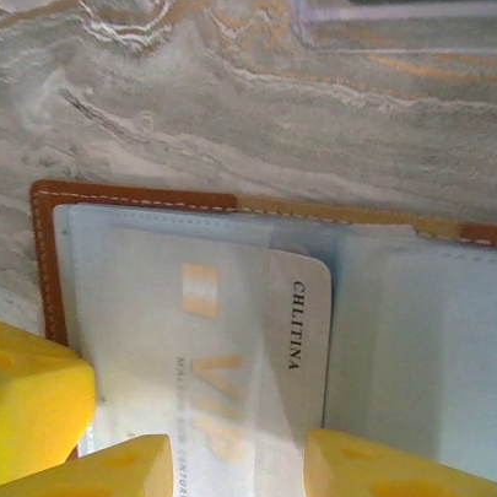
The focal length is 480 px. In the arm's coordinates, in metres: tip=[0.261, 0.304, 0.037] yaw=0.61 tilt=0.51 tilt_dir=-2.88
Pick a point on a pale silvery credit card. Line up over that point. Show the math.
Pale silvery credit card: pixel (232, 347)
Going straight down, the gripper lands at: (263, 424)
Offset right in the image ≈ -0.007 m
Offset up in the image ≈ 0.017 m
Image right, in the arm's axes = (cos(yaw), sin(yaw)) = (cos(0.61), sin(0.61)) = (0.820, 0.573)
Image up, in the arm's axes = (-sin(yaw), cos(yaw)) = (-0.573, 0.820)
Move = offset right × image right + offset up × image up = -0.007 × (0.820, 0.573) + 0.017 × (-0.573, 0.820) = (-0.015, 0.010) m
New position = tip + move = (0.261, 0.304) + (-0.015, 0.010) = (0.246, 0.314) m
Length of the move = √((-0.015)² + 0.010²) = 0.018 m
Lined up before moving (within 0.02 m)? 0.018 < 0.02, so yes
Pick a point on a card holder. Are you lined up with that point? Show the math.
Card holder: pixel (49, 260)
Going straight down, the gripper lands at: (263, 424)
Offset right in the image ≈ -0.064 m
Offset up in the image ≈ 0.029 m
Image right, in the arm's axes = (cos(yaw), sin(yaw)) = (cos(0.61), sin(0.61)) = (0.820, 0.573)
Image up, in the arm's axes = (-sin(yaw), cos(yaw)) = (-0.573, 0.820)
Move = offset right × image right + offset up × image up = -0.064 × (0.820, 0.573) + 0.029 × (-0.573, 0.820) = (-0.069, -0.013) m
New position = tip + move = (0.261, 0.304) + (-0.069, -0.013) = (0.192, 0.291) m
Length of the move = √((-0.069)² + (-0.013)²) = 0.070 m
Lined up (within 0.02 m)? 0.070 ≥ 0.02, so no
